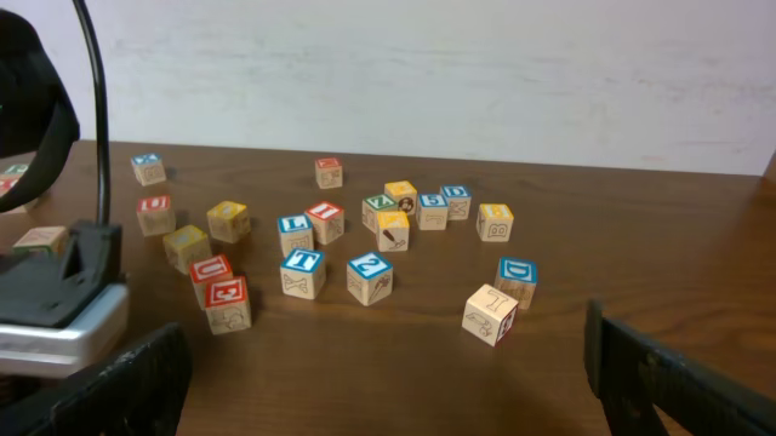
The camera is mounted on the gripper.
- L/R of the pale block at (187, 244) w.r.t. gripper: left
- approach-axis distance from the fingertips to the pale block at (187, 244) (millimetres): 239
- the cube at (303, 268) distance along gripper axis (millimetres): 212
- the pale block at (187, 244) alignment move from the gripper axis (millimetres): 180 left / 99 down
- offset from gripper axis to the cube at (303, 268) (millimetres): 69 left / 107 down
